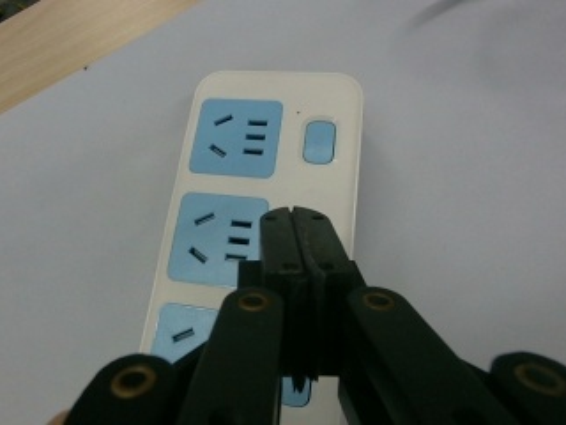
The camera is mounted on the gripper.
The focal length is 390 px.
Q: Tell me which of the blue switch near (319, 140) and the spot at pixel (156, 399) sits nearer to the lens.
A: the spot at pixel (156, 399)
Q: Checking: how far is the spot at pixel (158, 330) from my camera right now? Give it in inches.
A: roughly 5.2 inches
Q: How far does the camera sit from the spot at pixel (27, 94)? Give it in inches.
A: roughly 9.4 inches
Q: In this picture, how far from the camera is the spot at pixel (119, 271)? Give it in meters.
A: roughly 0.172 meters
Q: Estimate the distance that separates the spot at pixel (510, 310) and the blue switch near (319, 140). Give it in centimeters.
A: roughly 9.9 centimeters
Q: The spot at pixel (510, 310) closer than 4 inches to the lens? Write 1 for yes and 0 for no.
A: 0
